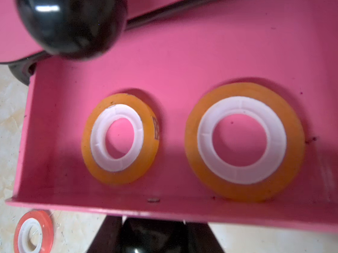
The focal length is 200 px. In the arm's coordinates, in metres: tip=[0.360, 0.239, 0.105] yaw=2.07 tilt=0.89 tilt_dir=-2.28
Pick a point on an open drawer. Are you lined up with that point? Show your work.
Open drawer: pixel (220, 38)
Spot straight below the gripper: (152, 227)
Error right in the image ~ 0.040 m
Error up in the image ~ 0.092 m
Image right, in the arm's axes = (cos(yaw), sin(yaw)) = (cos(2.07), sin(2.07)) = (-0.479, 0.878)
Image up, in the arm's axes = (-sin(yaw), cos(yaw)) = (-0.878, -0.479)
Move = error right * image right + error up * image up = 0.040 * (-0.479, 0.878) + 0.092 * (-0.878, -0.479) = (-0.100, -0.009) m
Target = tip + move = (0.360, 0.239) + (-0.100, -0.009) = (0.260, 0.230) m
Distance to move = sqrt((-0.100)**2 + (-0.009)**2) = 0.100 m
Lined up (within 0.02 m)? 0.100 >= 0.02, so no
